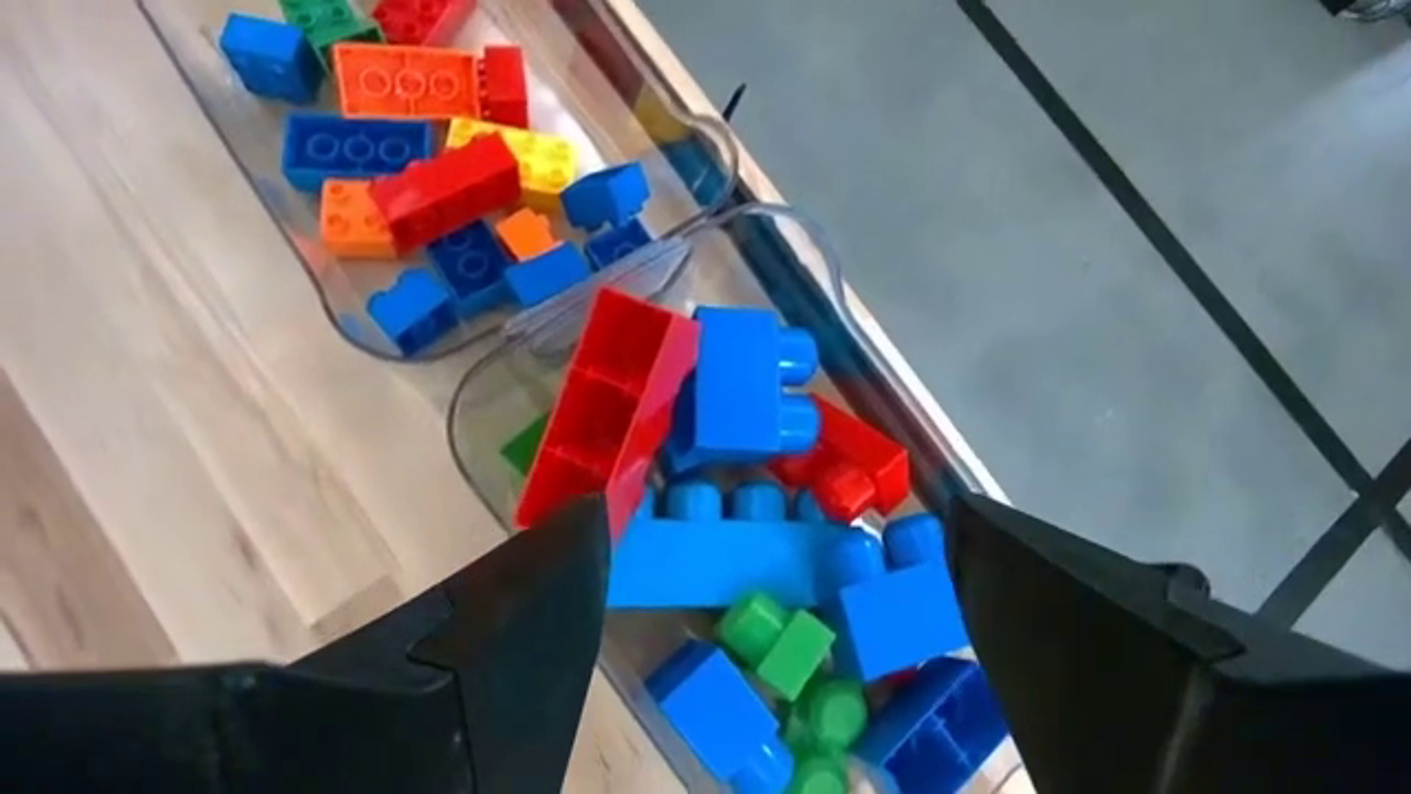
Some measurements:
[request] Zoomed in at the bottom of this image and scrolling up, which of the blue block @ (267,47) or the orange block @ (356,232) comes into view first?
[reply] the orange block
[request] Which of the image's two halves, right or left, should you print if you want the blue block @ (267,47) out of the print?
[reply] right
